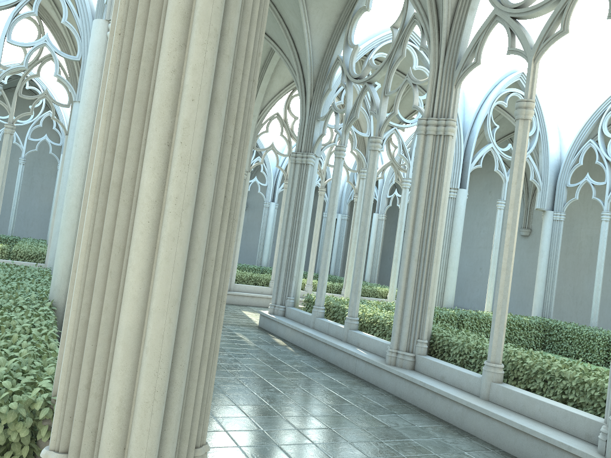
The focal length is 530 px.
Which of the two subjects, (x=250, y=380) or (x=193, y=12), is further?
(x=250, y=380)

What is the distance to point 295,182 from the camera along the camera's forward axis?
12007 mm

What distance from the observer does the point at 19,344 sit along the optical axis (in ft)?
12.3

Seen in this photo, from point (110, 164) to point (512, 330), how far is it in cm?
1352

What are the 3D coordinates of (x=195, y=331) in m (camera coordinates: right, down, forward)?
(-0.51, 0.47, 2.45)

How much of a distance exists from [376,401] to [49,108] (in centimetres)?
2306

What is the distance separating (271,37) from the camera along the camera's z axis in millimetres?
12703

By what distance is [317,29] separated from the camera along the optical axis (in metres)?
11.5

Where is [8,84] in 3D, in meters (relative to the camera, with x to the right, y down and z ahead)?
(-13.44, -6.51, 23.91)

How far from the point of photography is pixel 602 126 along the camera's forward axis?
586 inches

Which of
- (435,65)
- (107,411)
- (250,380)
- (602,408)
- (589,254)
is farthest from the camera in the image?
(589,254)

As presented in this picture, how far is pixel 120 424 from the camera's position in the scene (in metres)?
2.24

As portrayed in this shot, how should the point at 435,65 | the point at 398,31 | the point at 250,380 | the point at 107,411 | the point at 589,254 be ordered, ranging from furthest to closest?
the point at 589,254, the point at 398,31, the point at 435,65, the point at 250,380, the point at 107,411

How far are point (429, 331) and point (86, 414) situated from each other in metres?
6.36

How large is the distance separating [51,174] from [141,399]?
26137mm

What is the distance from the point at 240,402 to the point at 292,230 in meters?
6.19

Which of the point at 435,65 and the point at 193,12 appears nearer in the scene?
the point at 193,12

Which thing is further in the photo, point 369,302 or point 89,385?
point 369,302

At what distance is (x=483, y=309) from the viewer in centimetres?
2335

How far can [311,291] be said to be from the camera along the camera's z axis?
17.4m

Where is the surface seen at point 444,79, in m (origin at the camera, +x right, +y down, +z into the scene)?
(2.09, -2.25, 7.97)

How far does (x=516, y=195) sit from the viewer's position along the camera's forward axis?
6491 mm

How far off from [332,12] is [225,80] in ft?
32.0
